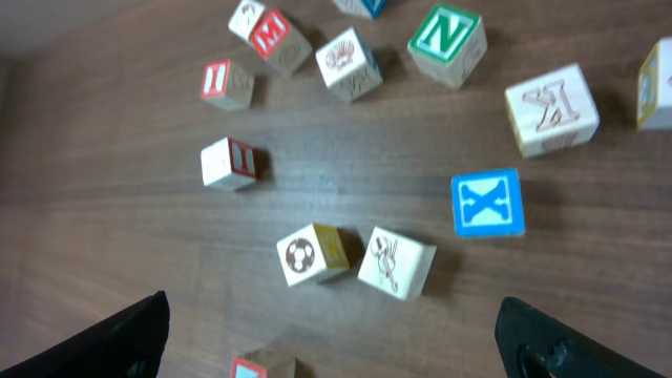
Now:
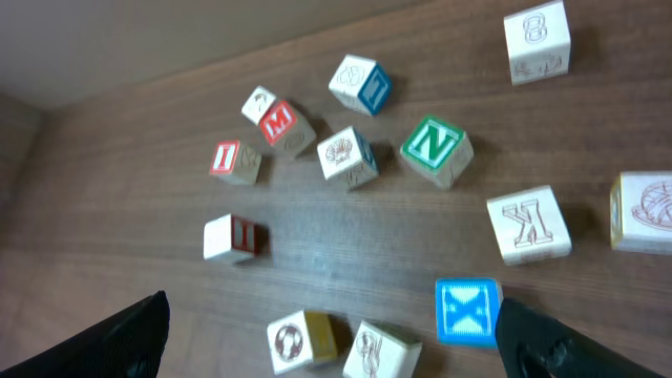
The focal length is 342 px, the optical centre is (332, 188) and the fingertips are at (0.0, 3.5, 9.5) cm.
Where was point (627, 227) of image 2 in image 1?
[663, 96]
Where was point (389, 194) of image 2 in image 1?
[394, 102]
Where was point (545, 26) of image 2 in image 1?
out of view
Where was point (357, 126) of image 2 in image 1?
[357, 29]
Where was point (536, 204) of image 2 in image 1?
[561, 85]
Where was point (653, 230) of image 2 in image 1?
out of view
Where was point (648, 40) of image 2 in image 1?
out of view
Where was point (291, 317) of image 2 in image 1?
[300, 231]
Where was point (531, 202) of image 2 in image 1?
[556, 83]
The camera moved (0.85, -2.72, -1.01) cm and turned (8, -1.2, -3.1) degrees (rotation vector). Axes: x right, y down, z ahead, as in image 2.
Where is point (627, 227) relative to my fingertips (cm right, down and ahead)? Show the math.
Match in image 1: (663, 96)
Lens distortion: small
With the camera's turn undone = (663, 96) rotated by (-8, 1.2, 3.1) degrees = (672, 162)
Parallax in y = 162 - 227 = -65 px
Pixels from centre = 162 - 188 = -26 px
Depth = (focal length * move down - pixels from centre * move ahead) / parallax = (342 * (-2.72) - (-26) * (-1.01)) / (-65) = (-930.24 - 26.26) / (-65) = -956.5 / (-65) = 14.7 cm
Right of the camera ~ 12.9 cm
Down from the camera ~ 1.7 cm
Offset = (right, down, depth) - fingertips = (12.9, 1.7, 14.7) - (0.0, 3.5, 9.5) = (12.9, -1.8, 5.2) cm
Would closing now pinch that exact spot? no
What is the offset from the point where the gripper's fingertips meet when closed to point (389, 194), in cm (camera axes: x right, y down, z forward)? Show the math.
Match in image 1: (394, 102)
Lens distortion: small
With the camera's turn undone = (394, 102) rotated by (-8, 1.2, 3.1) degrees = (403, 155)
Parallax in y = 155 - 194 = -39 px
Pixels from centre = 155 - 188 = -33 px
Depth = (focal length * move down - pixels from centre * move ahead) / parallax = (342 * (-2.72) - (-33) * (-1.01)) / (-39) = (-930.24 - 33.33) / (-39) = -963.57 / (-39) = 24.7 cm
Right of the camera = (x - centre x) * depth / focal length = (389 - 332) * 24.7 / 342 = 4.1 cm
Down from the camera = (y - centre y) * depth / focal length = (194 - 188) * 24.7 / 342 = 0.4 cm
Offset = (right, down, depth) - fingertips = (4.1, 0.4, 24.7) - (0.0, 3.5, 9.5) = (4.1, -3.1, 15.2) cm
Would closing now pinch that exact spot? no
